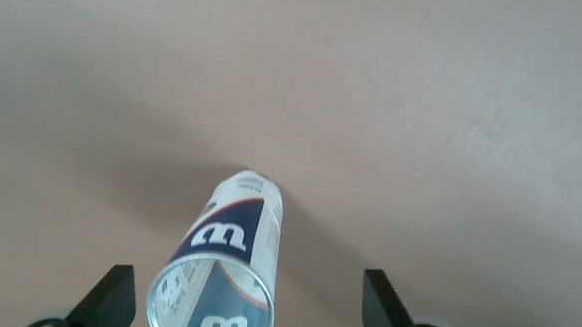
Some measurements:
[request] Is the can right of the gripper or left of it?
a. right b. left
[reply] b
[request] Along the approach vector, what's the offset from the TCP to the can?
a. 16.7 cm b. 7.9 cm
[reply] b
